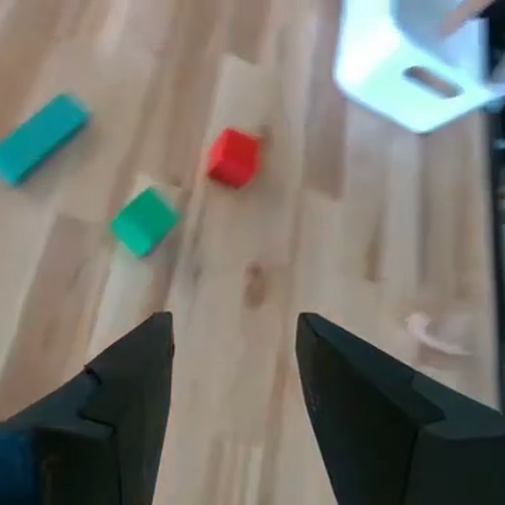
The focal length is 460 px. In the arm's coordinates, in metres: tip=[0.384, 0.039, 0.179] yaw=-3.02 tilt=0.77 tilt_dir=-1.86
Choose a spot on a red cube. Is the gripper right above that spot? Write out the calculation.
Red cube: at (232, 156)
Where the gripper would land: (104, 388)
Error right in the image ~ 0.075 m
Error up in the image ~ 0.163 m
Image right, in the arm's axes = (cos(yaw), sin(yaw)) = (cos(-3.02), sin(-3.02)) = (-0.993, -0.121)
Image up, in the arm's axes = (-sin(yaw), cos(yaw)) = (0.121, -0.993)
Move = error right * image right + error up * image up = 0.075 * (-0.993, -0.121) + 0.163 * (0.121, -0.993) = (-0.055, -0.171) m
Target = tip + move = (0.384, 0.039) + (-0.055, -0.171) = (0.329, -0.132) m
Length of the move = sqrt((-0.055)**2 + (-0.171)**2) = 0.180 m
Lined up (within 0.02 m)? 0.180 >= 0.02, so no
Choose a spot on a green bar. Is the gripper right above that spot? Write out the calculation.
Green bar: at (38, 138)
Where the gripper would land: (104, 388)
Error right in the image ~ -0.058 m
Error up in the image ~ 0.156 m
Image right, in the arm's axes = (cos(yaw), sin(yaw)) = (cos(-3.02), sin(-3.02)) = (-0.993, -0.121)
Image up, in the arm's axes = (-sin(yaw), cos(yaw)) = (0.121, -0.993)
Move = error right * image right + error up * image up = -0.058 * (-0.993, -0.121) + 0.156 * (0.121, -0.993) = (0.076, -0.148) m
Target = tip + move = (0.384, 0.039) + (0.076, -0.148) = (0.460, -0.109) m
Length of the move = sqrt(0.076**2 + (-0.148)**2) = 0.166 m
Lined up (within 0.02 m)? 0.166 >= 0.02, so no
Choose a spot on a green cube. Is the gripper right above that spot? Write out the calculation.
Green cube: at (145, 222)
Where the gripper would land: (104, 388)
Error right in the image ~ 0.013 m
Error up in the image ~ 0.101 m
Image right, in the arm's axes = (cos(yaw), sin(yaw)) = (cos(-3.02), sin(-3.02)) = (-0.993, -0.121)
Image up, in the arm's axes = (-sin(yaw), cos(yaw)) = (0.121, -0.993)
Move = error right * image right + error up * image up = 0.013 * (-0.993, -0.121) + 0.101 * (0.121, -0.993) = (-0.001, -0.102) m
Target = tip + move = (0.384, 0.039) + (-0.001, -0.102) = (0.383, -0.063) m
Length of the move = sqrt((-0.001)**2 + (-0.102)**2) = 0.102 m
Lined up (within 0.02 m)? 0.102 >= 0.02, so no
